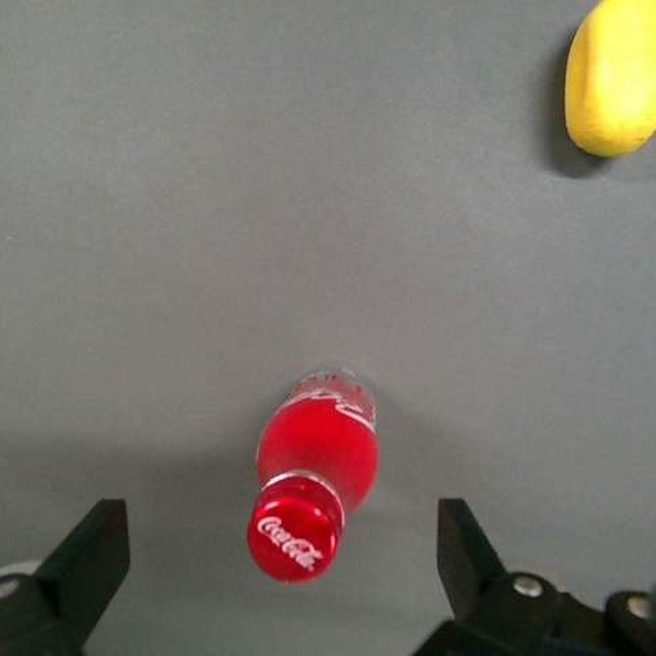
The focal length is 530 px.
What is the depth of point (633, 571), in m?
0.323
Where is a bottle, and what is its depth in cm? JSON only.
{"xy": [317, 458], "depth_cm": 18.1}
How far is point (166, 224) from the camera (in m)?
0.335
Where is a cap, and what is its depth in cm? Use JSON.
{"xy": [295, 525], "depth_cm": 14.6}
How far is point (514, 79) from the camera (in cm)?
31.3
